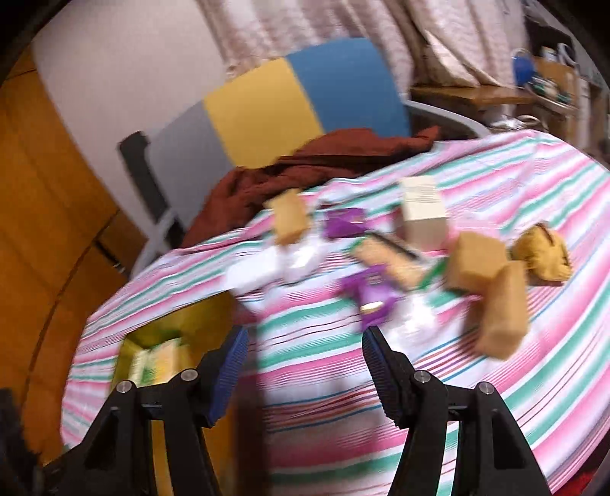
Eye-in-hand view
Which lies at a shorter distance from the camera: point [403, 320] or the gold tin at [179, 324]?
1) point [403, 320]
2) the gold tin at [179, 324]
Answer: 1
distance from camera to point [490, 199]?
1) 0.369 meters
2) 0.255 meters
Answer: 2
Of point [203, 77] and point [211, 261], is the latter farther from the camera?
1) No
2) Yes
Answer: 1
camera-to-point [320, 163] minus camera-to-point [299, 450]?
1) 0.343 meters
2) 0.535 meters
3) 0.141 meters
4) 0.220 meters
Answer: 1
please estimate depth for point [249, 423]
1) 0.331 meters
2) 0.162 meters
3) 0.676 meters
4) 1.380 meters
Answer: 2
